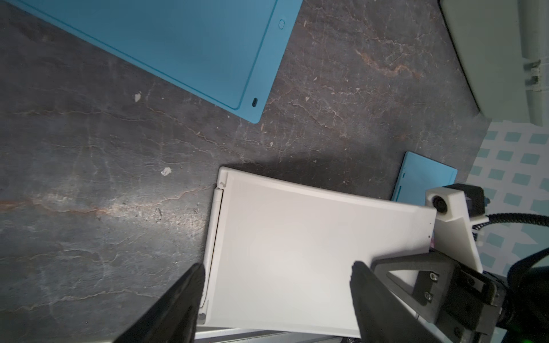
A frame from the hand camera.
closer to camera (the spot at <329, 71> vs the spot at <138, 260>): the spot at <138, 260>
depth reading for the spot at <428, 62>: 33.6 cm
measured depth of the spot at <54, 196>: 14.0 cm
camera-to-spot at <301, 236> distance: 19.3 cm
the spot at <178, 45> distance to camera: 15.6 cm
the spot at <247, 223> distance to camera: 18.4 cm
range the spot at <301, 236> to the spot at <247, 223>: 5.6 cm
